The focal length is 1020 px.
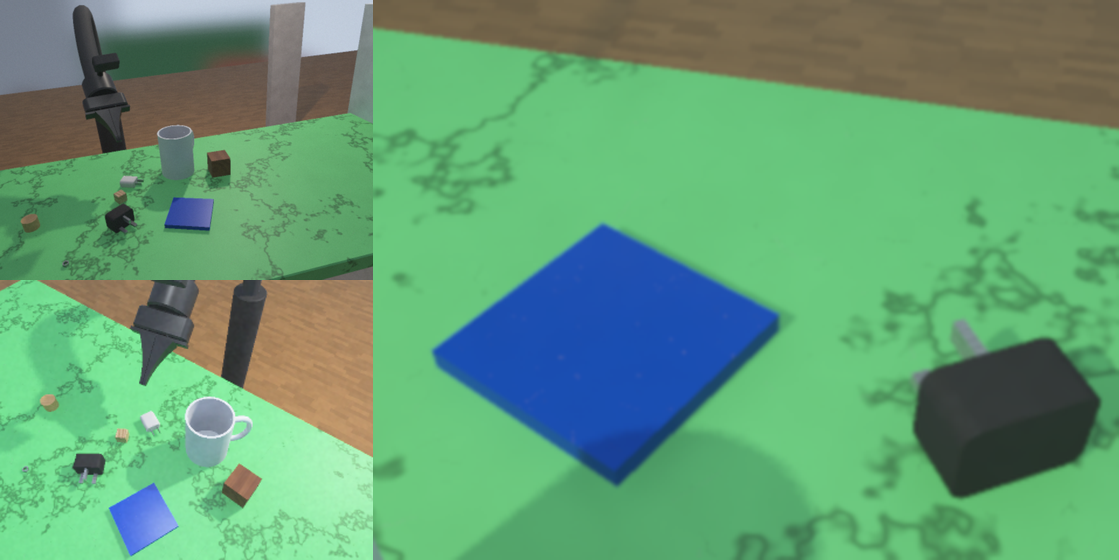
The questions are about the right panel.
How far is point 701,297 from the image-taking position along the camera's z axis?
351mm

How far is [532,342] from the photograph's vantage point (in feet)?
1.104

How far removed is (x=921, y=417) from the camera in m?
0.299

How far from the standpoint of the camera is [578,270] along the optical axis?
1.189ft

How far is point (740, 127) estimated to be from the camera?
440 mm

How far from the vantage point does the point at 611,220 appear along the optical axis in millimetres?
396
